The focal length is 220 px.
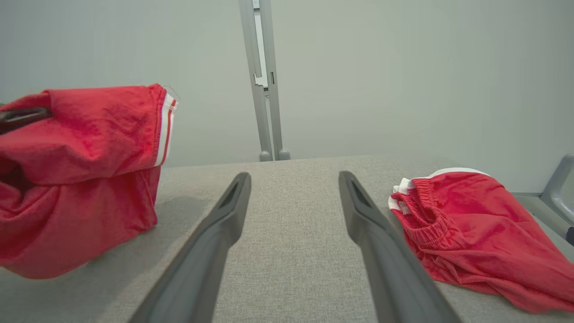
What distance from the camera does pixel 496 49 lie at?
0.56 meters

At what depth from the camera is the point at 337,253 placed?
25.2 cm

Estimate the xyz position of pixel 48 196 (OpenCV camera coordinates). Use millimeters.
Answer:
(-196, 30, 174)

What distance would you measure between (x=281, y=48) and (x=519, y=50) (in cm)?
64.4

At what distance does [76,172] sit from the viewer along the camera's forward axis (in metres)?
0.18

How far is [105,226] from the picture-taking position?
0.748 feet

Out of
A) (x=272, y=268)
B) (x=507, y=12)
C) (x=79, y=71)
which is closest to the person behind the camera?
(x=272, y=268)

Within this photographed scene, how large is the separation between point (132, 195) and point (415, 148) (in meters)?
0.78

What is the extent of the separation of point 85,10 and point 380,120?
917 mm

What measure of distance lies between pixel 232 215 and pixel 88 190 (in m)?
0.21

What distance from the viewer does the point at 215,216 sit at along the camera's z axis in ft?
0.27

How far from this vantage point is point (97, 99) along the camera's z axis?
0.693ft

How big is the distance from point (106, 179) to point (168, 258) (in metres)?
0.11

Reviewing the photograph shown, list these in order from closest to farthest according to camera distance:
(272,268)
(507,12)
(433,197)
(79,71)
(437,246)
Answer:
(437,246)
(272,268)
(433,197)
(507,12)
(79,71)

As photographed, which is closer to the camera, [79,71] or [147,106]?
[147,106]

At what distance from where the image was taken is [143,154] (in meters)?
0.24

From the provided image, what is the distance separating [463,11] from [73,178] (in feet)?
2.74

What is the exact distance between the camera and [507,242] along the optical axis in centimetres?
21.9

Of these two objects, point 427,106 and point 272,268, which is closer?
point 272,268

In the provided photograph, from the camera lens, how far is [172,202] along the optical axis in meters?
0.35

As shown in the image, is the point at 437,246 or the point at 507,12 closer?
the point at 437,246

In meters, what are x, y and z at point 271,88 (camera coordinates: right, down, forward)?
(-0.046, -0.224, 0.688)

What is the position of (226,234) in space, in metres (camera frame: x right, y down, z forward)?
(-0.021, 0.027, 0.079)
